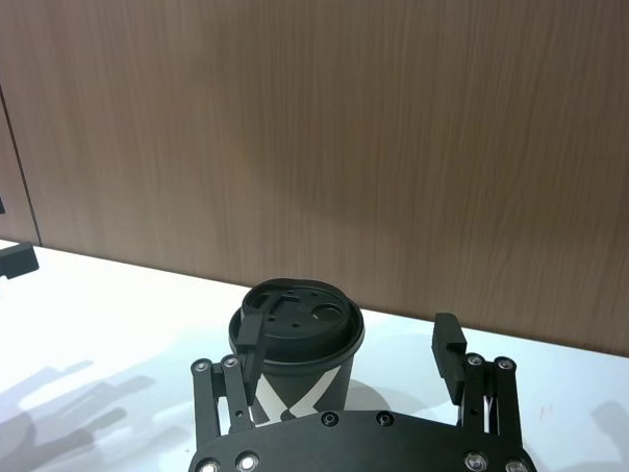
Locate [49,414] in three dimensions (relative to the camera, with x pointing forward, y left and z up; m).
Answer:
(0.326, 0.210, -0.141)

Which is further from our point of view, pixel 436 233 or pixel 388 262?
pixel 388 262

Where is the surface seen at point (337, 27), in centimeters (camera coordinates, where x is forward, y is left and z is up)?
(37.0, -2.1, 19.0)

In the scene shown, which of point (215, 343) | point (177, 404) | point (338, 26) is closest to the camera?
point (177, 404)

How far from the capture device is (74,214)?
1.927ft

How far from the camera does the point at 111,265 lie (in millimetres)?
576

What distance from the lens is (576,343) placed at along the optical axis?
1.327ft

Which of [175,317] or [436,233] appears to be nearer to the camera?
[436,233]

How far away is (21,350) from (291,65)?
38.2 cm

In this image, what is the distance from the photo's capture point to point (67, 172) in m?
0.562

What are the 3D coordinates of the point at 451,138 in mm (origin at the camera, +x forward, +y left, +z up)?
(372, -126, 90)

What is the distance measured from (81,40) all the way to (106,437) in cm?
42.4

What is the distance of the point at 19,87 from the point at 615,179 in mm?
678

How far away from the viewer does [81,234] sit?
60.0cm

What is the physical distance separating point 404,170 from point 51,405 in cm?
36.9

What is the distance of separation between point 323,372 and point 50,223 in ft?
1.812

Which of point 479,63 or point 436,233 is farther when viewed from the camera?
point 436,233

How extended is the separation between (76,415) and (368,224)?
309 mm

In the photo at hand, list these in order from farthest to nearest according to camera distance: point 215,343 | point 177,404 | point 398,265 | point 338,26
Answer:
point 398,265
point 215,343
point 338,26
point 177,404

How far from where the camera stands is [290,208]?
461 mm

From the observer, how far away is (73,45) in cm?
47.6

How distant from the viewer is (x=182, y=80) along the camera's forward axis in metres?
0.446

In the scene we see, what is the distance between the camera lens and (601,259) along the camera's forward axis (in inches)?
14.41
